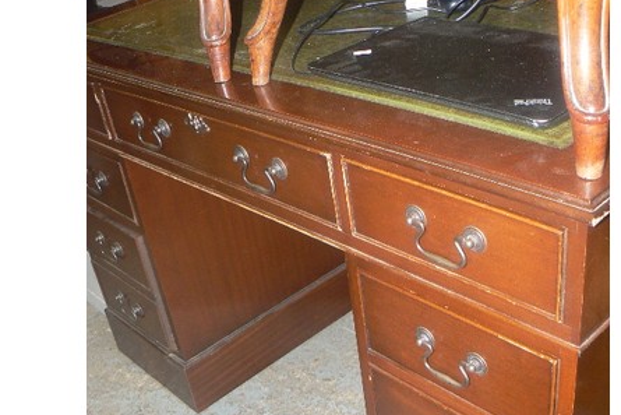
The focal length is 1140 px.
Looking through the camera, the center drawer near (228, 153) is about 1.96 meters away.
